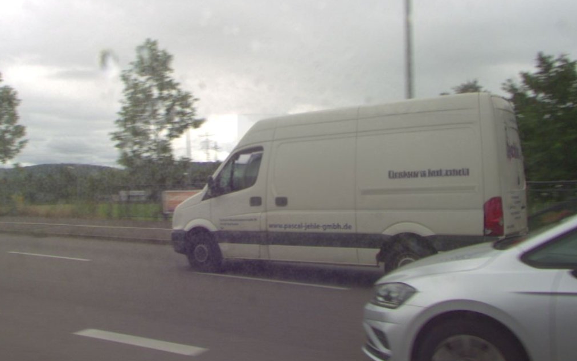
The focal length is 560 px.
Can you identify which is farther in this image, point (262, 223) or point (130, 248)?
point (130, 248)

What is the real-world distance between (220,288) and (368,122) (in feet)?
10.5

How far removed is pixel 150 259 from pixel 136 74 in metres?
12.6

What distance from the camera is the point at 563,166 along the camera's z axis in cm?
3728

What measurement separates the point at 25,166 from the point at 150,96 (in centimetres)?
1129

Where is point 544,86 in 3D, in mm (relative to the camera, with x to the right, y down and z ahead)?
(15890, -5625, 38162)

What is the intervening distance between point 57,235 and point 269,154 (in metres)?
9.65

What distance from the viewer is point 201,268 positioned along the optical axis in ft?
33.8

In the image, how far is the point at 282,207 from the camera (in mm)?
8923

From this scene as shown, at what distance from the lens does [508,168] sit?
7372 mm

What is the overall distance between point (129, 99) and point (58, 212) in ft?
20.2

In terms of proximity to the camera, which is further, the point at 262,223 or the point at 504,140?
the point at 262,223

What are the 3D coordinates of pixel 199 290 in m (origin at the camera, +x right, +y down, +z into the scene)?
(-1.30, 1.54, 8.04)

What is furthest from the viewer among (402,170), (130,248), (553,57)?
(553,57)

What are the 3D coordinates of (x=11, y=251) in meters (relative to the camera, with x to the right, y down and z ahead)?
(-6.58, 1.63, 12.49)

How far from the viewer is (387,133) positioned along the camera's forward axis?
26.9 feet

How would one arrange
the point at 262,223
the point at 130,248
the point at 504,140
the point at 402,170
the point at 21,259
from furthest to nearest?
the point at 130,248
the point at 21,259
the point at 262,223
the point at 402,170
the point at 504,140

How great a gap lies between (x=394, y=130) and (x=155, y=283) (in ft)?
13.8

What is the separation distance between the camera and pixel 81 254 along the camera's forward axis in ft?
39.6

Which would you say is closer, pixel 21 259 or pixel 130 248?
pixel 21 259

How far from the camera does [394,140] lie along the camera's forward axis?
8143mm

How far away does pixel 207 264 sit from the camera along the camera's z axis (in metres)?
9.64

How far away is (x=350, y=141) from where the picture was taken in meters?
8.48
